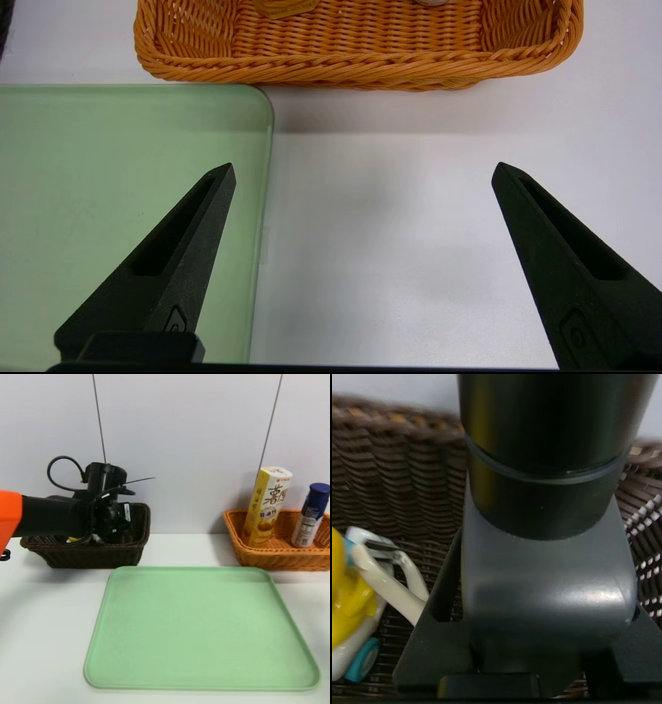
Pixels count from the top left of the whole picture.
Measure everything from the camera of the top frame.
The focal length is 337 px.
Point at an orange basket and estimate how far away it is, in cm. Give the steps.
Position in the image: (356, 62)
Endpoints: (134, 45), (577, 45)
Span in the image = 577 - 134 = 443 px
Actual span ≈ 28.8 cm
Depth = focal length × actual span / span in the image = 337 × 28.8 / 443 = 21.9 cm
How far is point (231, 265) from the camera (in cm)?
28.2
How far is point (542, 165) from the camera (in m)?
0.270
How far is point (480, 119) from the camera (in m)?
0.285
